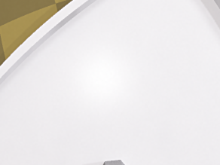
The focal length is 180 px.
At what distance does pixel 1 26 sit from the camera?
105mm

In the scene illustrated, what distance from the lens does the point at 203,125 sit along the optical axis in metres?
0.12

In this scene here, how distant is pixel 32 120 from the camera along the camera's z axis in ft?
0.36

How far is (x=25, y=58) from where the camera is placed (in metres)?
0.10

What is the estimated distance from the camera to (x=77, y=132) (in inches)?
4.38

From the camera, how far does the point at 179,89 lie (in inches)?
4.38

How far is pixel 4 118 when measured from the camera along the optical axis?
0.11 m
